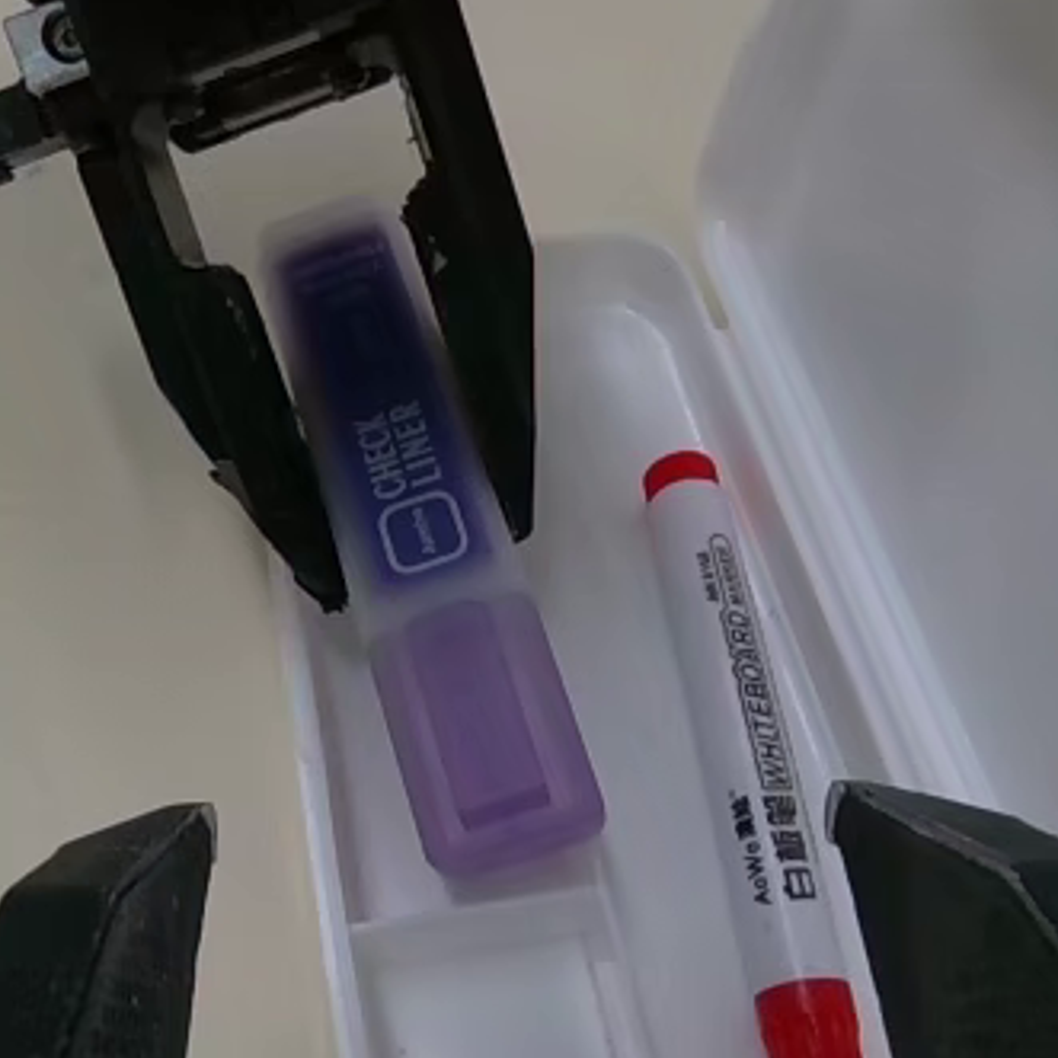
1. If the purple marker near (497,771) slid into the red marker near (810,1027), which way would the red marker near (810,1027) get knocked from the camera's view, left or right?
right
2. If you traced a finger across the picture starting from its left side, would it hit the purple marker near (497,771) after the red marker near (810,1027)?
no
